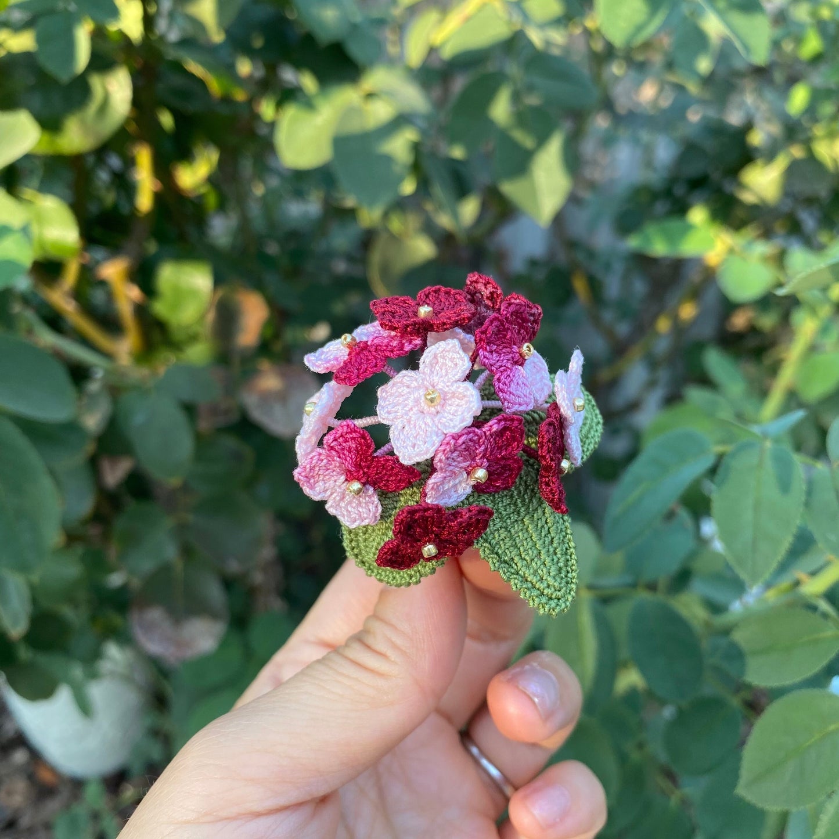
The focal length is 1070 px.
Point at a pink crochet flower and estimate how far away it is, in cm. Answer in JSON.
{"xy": [429, 402], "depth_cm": 21.1}
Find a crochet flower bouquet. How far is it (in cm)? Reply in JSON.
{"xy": [453, 442], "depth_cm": 20.8}
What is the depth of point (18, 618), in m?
0.279
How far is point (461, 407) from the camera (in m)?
0.211
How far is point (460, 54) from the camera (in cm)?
31.4
